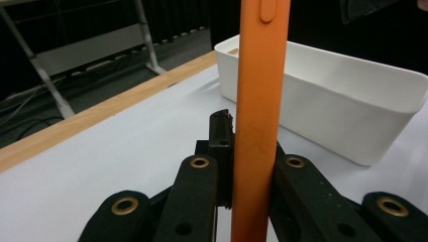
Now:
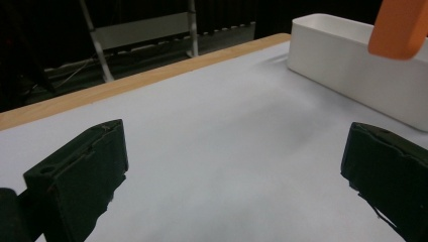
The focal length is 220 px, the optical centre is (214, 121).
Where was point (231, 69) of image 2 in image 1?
[160, 105]
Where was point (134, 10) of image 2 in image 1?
[81, 28]
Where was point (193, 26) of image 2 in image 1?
[147, 37]
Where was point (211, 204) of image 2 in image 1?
out of view
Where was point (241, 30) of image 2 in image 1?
[202, 33]
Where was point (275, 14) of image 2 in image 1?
[226, 17]
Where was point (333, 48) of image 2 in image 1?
hidden
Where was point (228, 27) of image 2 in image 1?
[187, 32]
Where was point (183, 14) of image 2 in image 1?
[134, 26]
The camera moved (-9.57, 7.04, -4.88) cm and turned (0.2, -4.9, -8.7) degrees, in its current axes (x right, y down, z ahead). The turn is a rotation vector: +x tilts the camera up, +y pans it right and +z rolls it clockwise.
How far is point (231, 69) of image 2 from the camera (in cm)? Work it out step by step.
Same point in image 1: (160, 105)
Lens distortion: small
Corrected for the turn = (160, 105) rotated by (-0.2, 4.9, 8.7) degrees = (182, 100)
Disparity in x = 182 - 231 = -49 px
Pixels from centre = 182 - 214 = -32 px
Depth = (focal length · move right - pixels from centre · move ahead) / disparity = (220 · (-9.57) - (-32) · (-4.88)) / (-49) = (-2105.4 - 156.16) / (-49) = -2261.56 / (-49) = 46.2 cm
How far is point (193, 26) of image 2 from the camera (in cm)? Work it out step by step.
Same point in image 1: (147, 37)
Lens distortion: small
Corrected for the turn = (147, 37) rotated by (-0.2, 4.9, 8.7) degrees = (180, 32)
Disparity in x = 180 - 193 = -13 px
Pixels from centre = 180 - 214 = -34 px
Depth = (focal length · move right - pixels from centre · move ahead) / disparity = (220 · (-9.57) - (-34) · (-4.88)) / (-13) = (-2105.4 - 165.92) / (-13) = -2271.32 / (-13) = 174.7 cm
